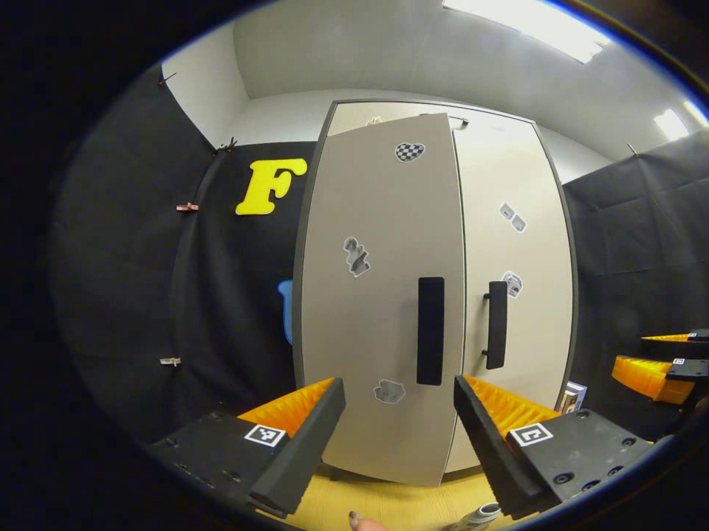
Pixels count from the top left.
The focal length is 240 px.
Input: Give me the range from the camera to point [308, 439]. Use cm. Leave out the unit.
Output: 7.6
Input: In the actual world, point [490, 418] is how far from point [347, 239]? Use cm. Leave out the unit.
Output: 32.0
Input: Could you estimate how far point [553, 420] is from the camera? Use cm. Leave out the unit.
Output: 4.9
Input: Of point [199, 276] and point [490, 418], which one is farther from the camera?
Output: point [199, 276]
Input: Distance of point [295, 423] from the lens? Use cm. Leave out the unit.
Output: 8.6
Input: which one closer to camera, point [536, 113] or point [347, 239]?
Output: point [347, 239]
